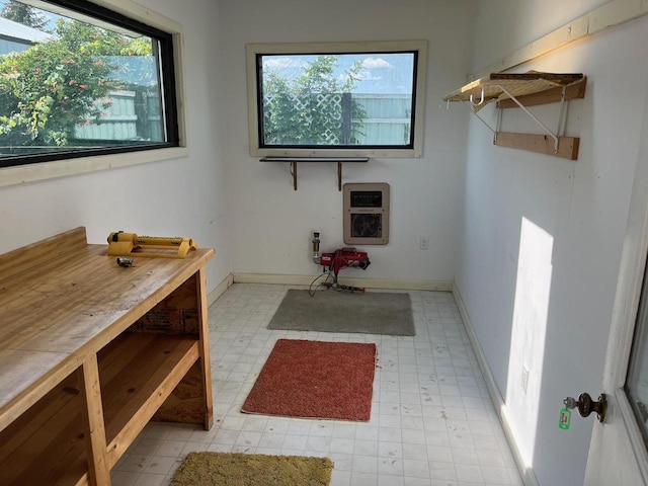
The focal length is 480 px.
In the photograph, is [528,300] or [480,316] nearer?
[528,300]

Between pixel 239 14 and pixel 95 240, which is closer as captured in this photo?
pixel 95 240

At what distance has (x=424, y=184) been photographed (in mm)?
3988

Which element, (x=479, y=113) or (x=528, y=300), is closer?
(x=528, y=300)

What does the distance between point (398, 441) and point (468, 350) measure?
3.50 ft

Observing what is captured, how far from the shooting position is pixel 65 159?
2121 mm

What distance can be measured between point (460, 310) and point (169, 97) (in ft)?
8.41

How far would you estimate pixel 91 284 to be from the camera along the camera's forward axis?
1.63 m

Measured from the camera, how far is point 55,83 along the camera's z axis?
2.15 m

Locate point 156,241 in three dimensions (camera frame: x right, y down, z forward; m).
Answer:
(-0.71, -0.01, 2.04)

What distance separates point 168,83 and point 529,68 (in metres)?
2.18

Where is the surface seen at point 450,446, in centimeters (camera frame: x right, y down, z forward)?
(56, 90, 215)

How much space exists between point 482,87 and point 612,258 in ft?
2.40

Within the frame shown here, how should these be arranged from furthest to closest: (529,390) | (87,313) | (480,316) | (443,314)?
(443,314), (480,316), (529,390), (87,313)

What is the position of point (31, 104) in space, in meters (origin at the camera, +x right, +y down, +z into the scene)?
(-1.22, -0.58, 2.02)

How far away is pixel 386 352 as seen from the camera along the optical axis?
303 centimetres

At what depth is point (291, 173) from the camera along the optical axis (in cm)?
411

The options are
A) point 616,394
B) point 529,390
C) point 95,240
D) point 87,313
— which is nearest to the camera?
point 616,394

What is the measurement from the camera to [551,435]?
1.68 meters

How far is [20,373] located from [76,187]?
132 cm

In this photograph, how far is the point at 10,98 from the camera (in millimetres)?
1908

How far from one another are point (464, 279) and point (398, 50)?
1853 mm

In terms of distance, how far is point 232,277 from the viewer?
4320 millimetres
